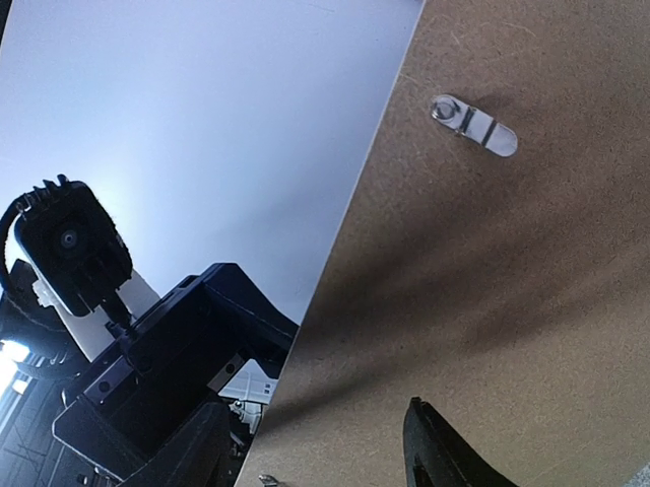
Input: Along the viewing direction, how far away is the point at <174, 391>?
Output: 151 millimetres
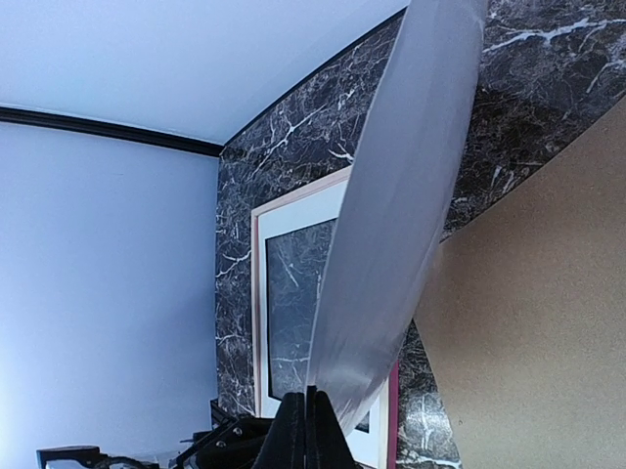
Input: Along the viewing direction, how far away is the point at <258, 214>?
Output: 663 millimetres
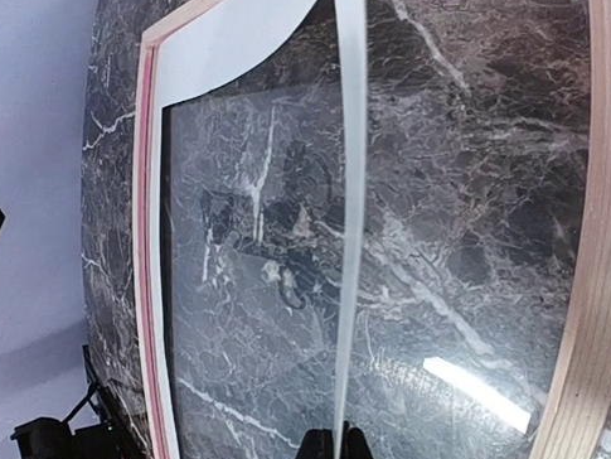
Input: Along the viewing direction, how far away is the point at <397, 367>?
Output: 162 millimetres
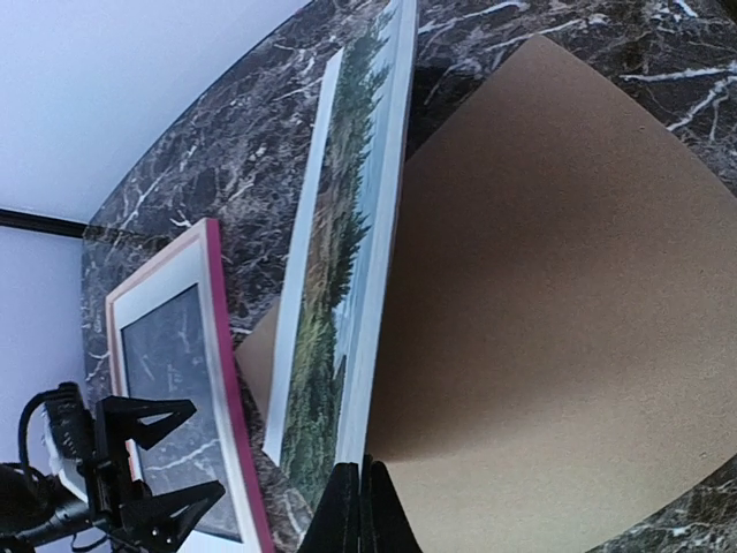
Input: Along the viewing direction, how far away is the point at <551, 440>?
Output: 214 millimetres
